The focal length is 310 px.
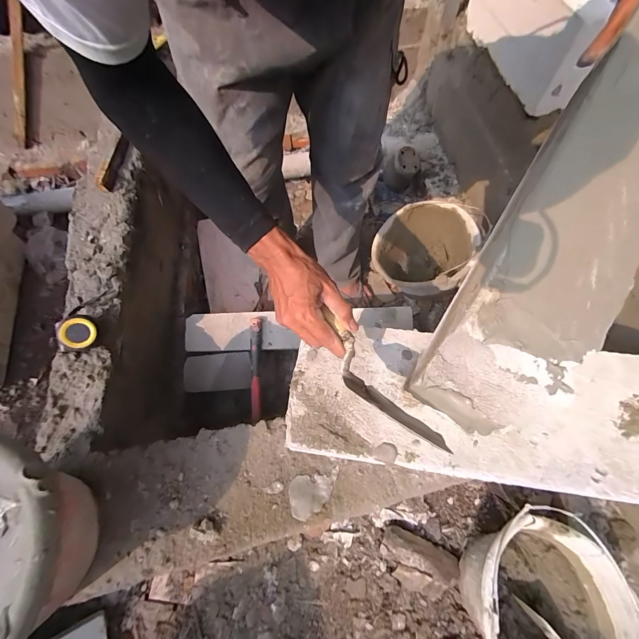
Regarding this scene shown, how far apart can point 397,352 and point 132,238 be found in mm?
662

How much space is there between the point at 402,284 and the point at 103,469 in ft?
2.513

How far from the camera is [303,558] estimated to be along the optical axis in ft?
2.195

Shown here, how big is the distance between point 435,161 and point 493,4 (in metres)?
0.401

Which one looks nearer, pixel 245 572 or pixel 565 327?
pixel 565 327

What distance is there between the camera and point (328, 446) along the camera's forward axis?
40.8 centimetres

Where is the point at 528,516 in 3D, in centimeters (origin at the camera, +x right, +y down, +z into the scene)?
(38.1, 35.8, 55.7)

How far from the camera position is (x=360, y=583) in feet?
2.165

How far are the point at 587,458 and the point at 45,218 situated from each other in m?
1.572

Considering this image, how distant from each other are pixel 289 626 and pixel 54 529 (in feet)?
1.831

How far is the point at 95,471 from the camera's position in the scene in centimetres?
48.4

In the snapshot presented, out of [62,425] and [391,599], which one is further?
[391,599]

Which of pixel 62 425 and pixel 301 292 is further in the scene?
pixel 62 425

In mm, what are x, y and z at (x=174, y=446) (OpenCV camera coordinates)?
(-236, 206, 496)

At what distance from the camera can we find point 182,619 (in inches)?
24.21

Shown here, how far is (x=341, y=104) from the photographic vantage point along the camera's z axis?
0.552 m

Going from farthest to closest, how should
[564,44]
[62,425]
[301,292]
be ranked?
[564,44]
[62,425]
[301,292]

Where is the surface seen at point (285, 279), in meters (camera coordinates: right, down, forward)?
(-0.042, -0.050, 0.377)

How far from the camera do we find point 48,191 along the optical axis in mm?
1142

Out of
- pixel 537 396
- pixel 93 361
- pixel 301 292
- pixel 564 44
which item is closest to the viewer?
pixel 537 396

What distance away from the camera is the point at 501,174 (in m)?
0.851

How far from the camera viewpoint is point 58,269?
39.86 inches

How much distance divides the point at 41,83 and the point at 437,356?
1432 millimetres
